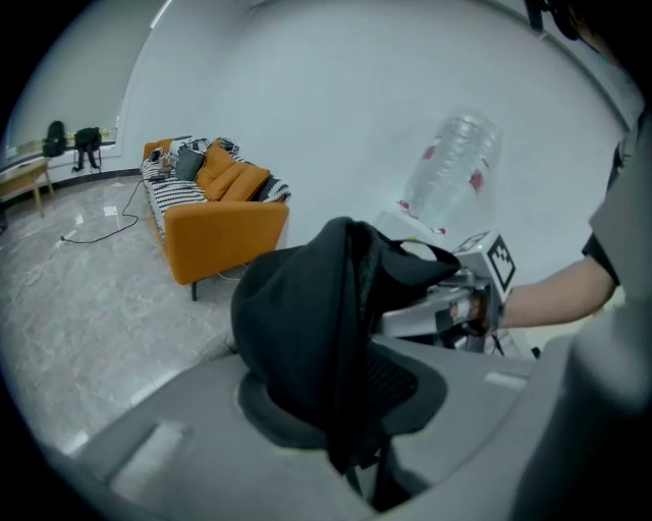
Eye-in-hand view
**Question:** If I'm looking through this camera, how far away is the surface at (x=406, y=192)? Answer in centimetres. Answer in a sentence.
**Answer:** The camera sees the surface at (x=406, y=192) at a depth of 50.7 cm.

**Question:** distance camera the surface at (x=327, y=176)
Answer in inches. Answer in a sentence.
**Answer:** The surface at (x=327, y=176) lies at roughly 31.3 in from the camera.

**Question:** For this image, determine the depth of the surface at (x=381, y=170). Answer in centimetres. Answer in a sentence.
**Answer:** The camera is separated from the surface at (x=381, y=170) by 67.0 cm.

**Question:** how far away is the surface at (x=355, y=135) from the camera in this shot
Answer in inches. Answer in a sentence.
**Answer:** The surface at (x=355, y=135) appears at a camera distance of 26.0 in.

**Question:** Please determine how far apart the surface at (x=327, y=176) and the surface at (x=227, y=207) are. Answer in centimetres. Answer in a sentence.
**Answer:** As the crow flies, the surface at (x=327, y=176) to the surface at (x=227, y=207) is 53.9 cm.

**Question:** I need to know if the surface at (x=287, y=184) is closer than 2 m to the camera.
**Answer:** yep

